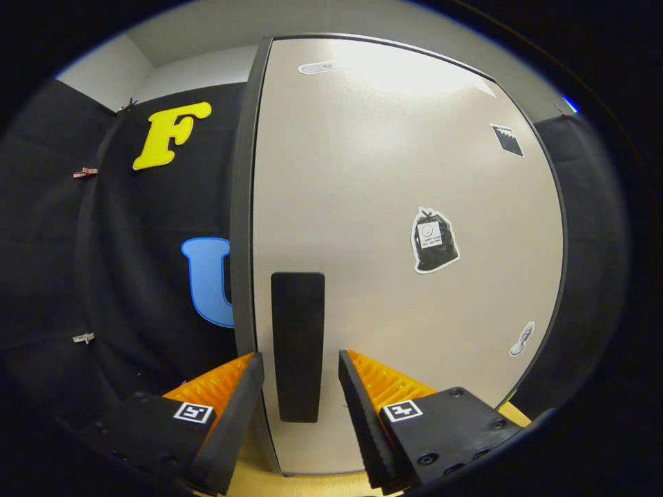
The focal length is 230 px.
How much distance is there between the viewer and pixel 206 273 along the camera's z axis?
556 millimetres

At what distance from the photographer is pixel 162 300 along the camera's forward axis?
52.7cm

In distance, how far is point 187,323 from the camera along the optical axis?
1.787ft

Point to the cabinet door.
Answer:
(407,206)

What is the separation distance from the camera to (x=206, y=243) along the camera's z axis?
0.557m

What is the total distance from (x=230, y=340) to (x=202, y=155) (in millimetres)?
657

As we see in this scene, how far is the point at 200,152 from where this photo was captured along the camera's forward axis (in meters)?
0.554

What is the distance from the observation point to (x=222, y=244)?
565mm

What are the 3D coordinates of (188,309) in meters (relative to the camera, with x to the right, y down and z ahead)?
(-0.415, 0.206, 0.548)

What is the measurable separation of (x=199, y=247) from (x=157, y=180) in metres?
0.305

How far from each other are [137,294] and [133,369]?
1.210 feet

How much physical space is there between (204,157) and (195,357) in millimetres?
730

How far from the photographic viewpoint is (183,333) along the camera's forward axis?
539 millimetres

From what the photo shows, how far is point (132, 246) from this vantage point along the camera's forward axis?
1.660 ft

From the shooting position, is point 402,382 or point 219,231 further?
point 219,231

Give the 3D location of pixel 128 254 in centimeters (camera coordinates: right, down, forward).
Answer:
(-63.0, 1.3, 50.0)

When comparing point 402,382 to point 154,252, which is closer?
point 402,382
